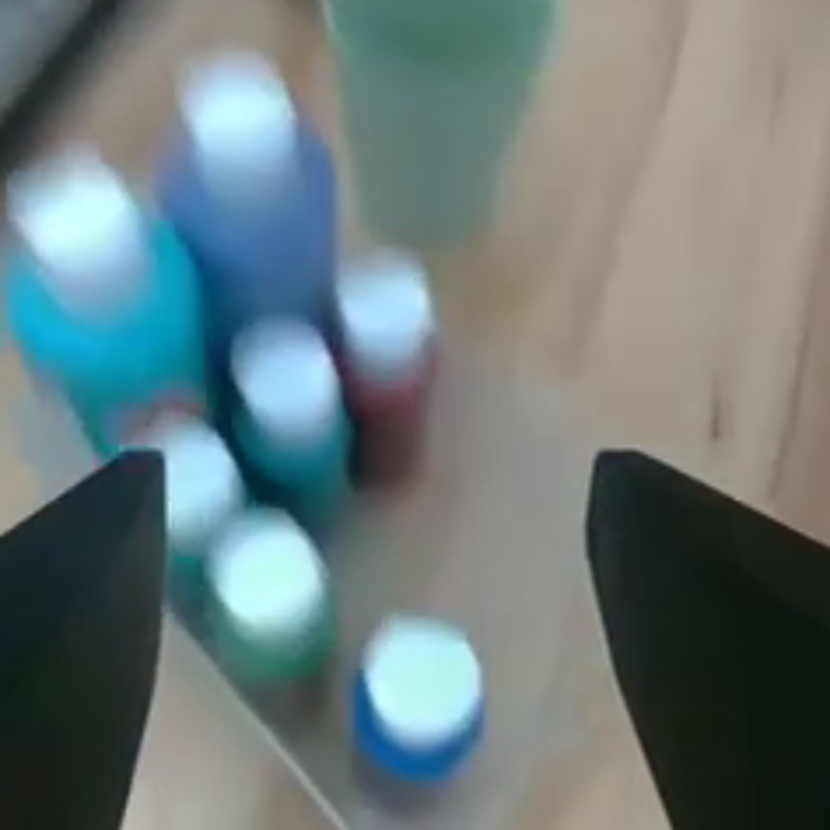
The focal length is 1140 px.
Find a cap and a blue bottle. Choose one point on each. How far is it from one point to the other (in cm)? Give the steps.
Cap: pixel (281, 362), depth ≈ 31.3 cm
Blue bottle: pixel (243, 190), depth ≈ 29.0 cm
Difference across the image ≈ 4.6 cm
Depth difference = 31.3 − 29.0 = 2.3 cm
Straight-line distance = √(difference across the image² + depth difference²) = √(4.6² + 2.3²) = 5.1 cm
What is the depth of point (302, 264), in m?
0.303
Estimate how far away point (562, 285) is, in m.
0.446
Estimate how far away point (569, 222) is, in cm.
46.4
